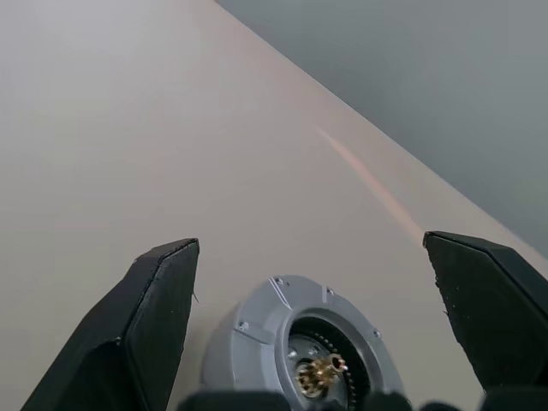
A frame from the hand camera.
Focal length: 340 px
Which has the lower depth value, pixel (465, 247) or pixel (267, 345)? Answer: pixel (465, 247)
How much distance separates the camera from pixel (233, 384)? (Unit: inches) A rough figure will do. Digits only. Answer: 4
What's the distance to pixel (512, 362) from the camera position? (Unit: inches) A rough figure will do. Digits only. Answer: 3
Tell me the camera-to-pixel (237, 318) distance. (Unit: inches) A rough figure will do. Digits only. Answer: 5
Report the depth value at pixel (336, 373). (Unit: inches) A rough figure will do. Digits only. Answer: 5
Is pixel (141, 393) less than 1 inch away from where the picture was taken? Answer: no
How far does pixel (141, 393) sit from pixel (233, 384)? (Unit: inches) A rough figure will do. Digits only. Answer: 2
